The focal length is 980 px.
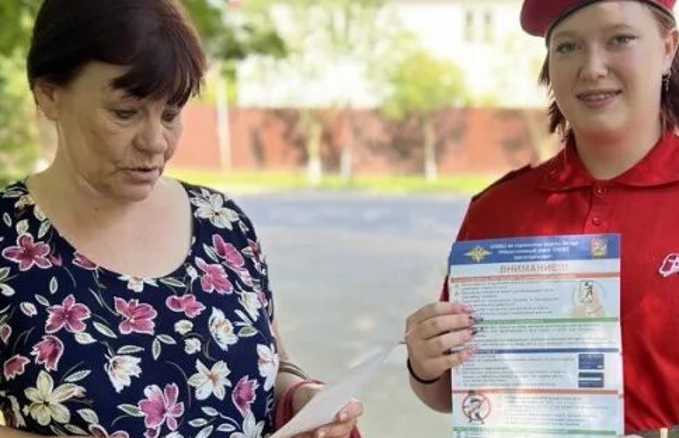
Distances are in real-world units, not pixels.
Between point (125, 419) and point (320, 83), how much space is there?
3078 centimetres

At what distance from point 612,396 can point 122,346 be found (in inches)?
31.7

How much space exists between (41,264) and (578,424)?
92cm

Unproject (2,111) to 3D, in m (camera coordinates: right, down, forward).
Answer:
(-2.94, -0.93, 8.81)

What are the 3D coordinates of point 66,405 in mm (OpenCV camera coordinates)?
(-434, 297, 1588)

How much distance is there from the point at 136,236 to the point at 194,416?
1.07ft

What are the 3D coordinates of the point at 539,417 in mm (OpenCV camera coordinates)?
(340, 338, 1645)

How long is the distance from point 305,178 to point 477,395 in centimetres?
2888

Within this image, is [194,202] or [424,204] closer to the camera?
[194,202]

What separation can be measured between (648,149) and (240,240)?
77 centimetres

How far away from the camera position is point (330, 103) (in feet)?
104

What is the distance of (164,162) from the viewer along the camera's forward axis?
5.60 feet

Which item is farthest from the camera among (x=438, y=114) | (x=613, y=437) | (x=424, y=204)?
(x=438, y=114)

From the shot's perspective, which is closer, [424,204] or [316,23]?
[424,204]

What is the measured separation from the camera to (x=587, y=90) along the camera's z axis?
1666 mm

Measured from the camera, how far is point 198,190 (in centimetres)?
191

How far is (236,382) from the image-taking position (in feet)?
5.60

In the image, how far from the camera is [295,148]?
32.4 meters

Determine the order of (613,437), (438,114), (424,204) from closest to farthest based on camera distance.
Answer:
(613,437), (424,204), (438,114)

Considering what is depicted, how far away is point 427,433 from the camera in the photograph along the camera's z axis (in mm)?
5717

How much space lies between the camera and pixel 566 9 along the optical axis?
1686 millimetres

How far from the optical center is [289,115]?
1267 inches

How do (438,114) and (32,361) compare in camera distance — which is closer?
(32,361)
